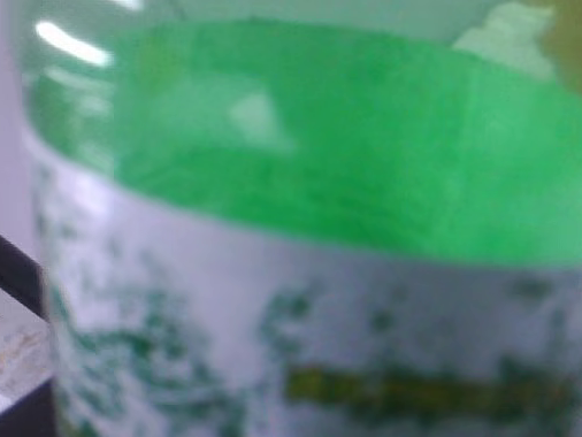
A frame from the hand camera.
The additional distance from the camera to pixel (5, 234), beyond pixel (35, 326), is 19 centimeters.
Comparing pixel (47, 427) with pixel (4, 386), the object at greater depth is pixel (4, 386).
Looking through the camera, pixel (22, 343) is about 29 centimeters away.
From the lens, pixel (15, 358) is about 29 centimeters away.
